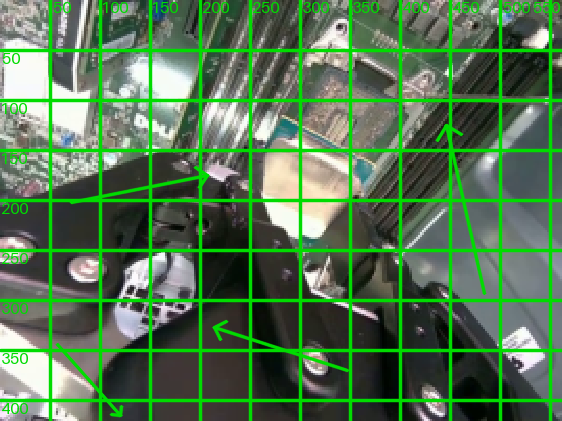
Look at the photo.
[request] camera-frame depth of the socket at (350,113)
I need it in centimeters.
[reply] 20.2 centimeters.
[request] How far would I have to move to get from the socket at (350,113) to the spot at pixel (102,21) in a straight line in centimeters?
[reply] 13.2 centimeters.
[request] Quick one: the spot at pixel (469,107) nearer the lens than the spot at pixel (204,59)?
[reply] No.
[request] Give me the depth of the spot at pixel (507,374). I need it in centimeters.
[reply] 8.7 centimeters.
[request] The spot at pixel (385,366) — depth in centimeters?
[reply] 7.7 centimeters.
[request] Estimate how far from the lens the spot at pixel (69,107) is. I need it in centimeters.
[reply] 19.6 centimeters.
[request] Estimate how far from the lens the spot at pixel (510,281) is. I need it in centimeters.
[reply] 17.3 centimeters.
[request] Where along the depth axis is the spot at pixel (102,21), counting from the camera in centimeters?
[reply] 12.1 centimeters.
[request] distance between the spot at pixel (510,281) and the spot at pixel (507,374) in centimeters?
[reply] 10.4 centimeters.
